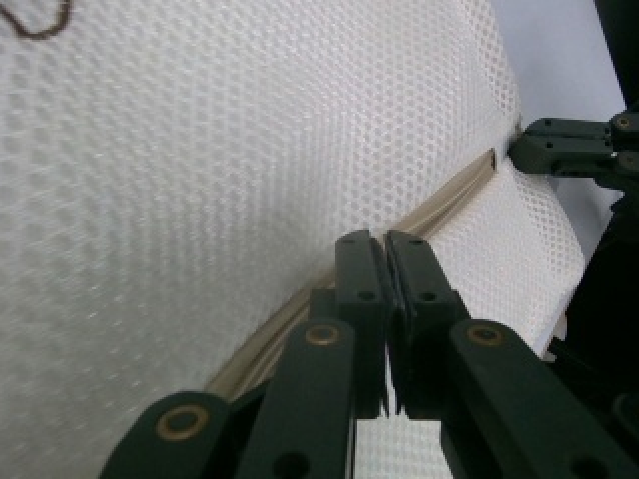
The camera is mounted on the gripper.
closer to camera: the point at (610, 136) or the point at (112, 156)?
point at (112, 156)
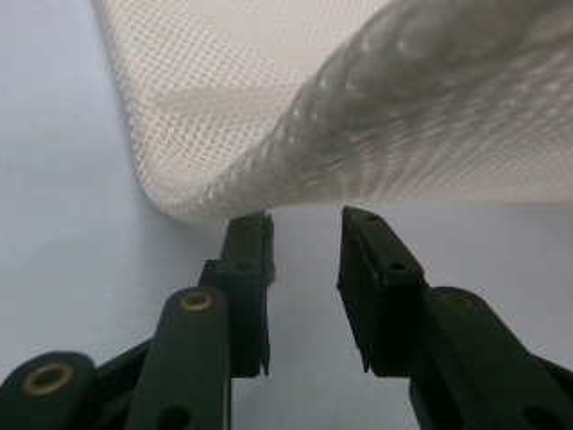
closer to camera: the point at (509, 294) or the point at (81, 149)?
point at (81, 149)
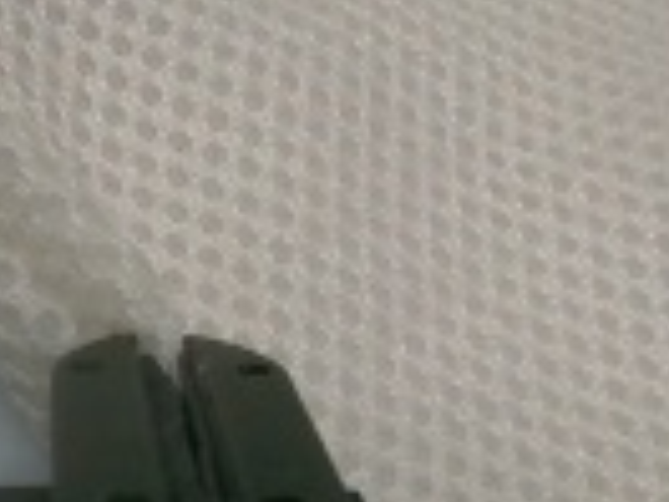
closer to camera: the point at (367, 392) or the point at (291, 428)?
point at (291, 428)
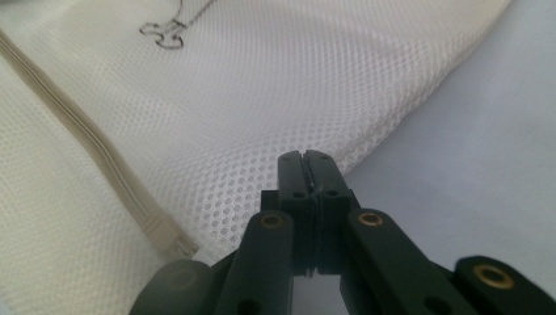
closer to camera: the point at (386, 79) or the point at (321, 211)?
point at (321, 211)
